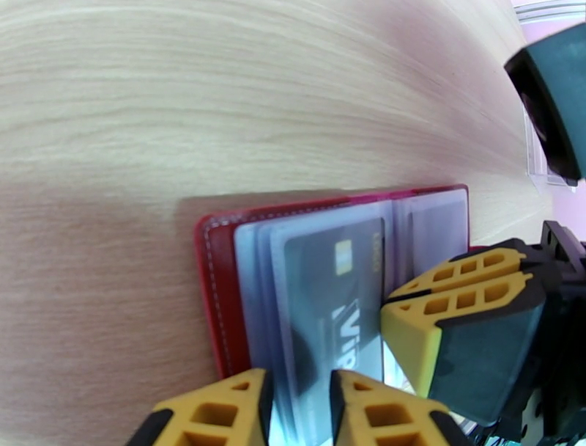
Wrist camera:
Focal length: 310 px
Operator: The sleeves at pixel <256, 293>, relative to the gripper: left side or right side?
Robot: To line up with the sleeves at pixel <256, 293>, the gripper must shift left.
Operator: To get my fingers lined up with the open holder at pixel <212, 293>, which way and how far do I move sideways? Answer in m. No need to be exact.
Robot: The lateral move that lines the hand up with the open holder at pixel <212, 293> is 0.03m to the left.
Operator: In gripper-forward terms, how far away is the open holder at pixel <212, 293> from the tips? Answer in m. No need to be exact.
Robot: For the fingertips to be even with the open holder at pixel <212, 293>, the arm must advance 0.01m.
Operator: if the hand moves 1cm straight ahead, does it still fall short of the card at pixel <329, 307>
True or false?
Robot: true
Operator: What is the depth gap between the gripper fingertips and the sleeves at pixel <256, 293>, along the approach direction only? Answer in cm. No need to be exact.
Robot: Counting only the direction the gripper points, the sleeves at pixel <256, 293> is ahead of the jaw tips by 1cm.
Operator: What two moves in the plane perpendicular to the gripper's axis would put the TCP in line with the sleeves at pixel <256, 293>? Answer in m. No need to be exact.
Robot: To line the gripper up with the sleeves at pixel <256, 293> in its own frame, it should move 0.01m to the left and 0.03m up.
